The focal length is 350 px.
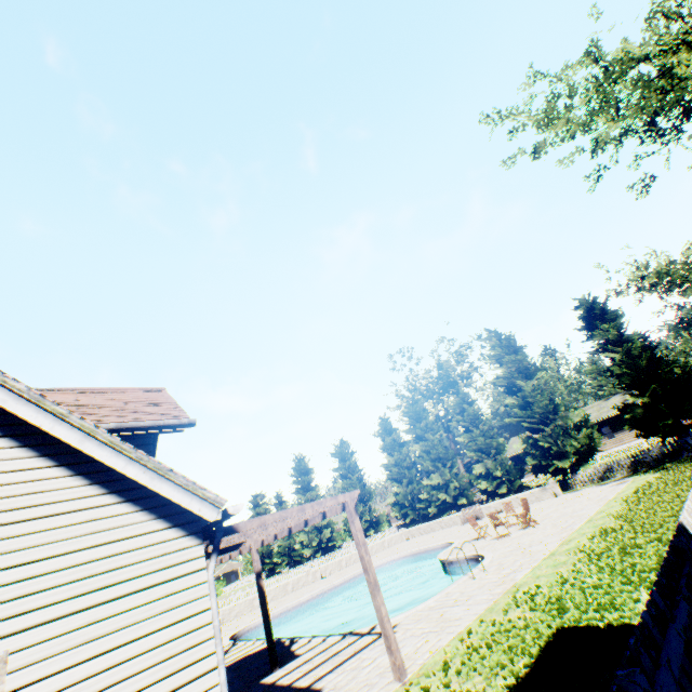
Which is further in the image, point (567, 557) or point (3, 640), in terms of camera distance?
point (567, 557)

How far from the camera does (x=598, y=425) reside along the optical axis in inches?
1641

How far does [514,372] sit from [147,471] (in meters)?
28.5

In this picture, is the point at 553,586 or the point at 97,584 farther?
the point at 553,586

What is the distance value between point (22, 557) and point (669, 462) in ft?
91.5

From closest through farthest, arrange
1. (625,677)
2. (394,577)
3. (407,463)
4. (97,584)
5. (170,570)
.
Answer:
1. (625,677)
2. (97,584)
3. (170,570)
4. (394,577)
5. (407,463)

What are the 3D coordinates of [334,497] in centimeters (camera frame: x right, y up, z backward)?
(-24, -319, -726)

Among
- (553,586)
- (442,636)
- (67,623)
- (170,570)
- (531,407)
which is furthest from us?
(531,407)

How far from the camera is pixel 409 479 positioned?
1425 inches

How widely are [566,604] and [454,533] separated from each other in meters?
18.8

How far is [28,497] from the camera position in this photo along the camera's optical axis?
4.39 m

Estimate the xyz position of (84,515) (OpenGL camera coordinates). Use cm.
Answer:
(-349, -226, -462)

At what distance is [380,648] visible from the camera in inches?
312

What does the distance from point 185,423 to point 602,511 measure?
52.6ft

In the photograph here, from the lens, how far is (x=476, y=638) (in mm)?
6785

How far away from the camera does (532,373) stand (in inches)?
1125

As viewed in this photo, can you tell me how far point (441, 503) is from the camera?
3108 cm

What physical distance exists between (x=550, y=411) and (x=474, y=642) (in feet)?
79.0

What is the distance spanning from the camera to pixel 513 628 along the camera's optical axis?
21.7ft

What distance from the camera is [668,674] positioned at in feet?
7.48

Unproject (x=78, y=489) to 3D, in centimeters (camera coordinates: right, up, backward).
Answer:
(-366, -196, -473)

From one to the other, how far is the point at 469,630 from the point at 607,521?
827 centimetres

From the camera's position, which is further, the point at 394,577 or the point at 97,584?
the point at 394,577
